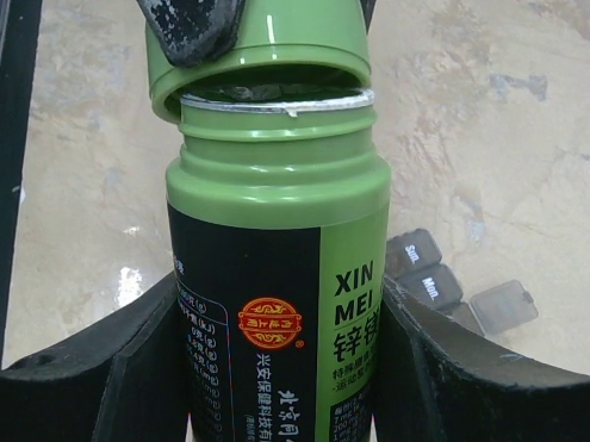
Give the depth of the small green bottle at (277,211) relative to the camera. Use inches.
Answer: 3.3
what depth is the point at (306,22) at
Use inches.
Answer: 3.3
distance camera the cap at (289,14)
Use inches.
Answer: 3.2
